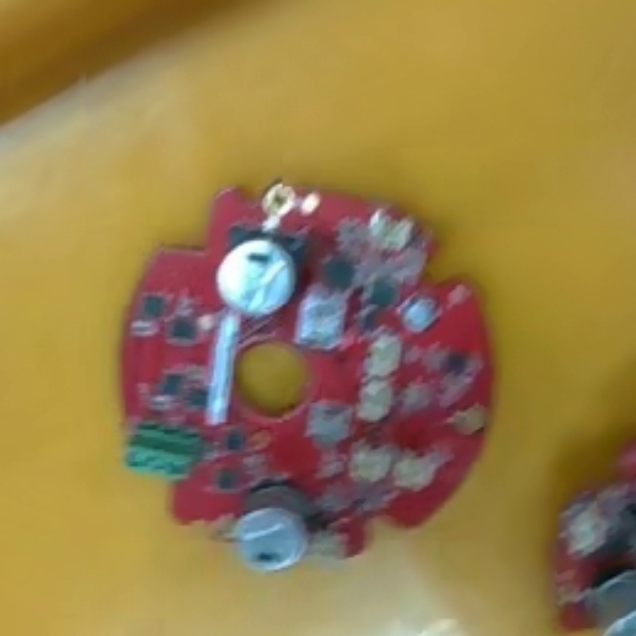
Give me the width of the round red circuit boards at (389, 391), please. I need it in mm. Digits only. 90
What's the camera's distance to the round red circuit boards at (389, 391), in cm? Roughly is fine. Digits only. 23
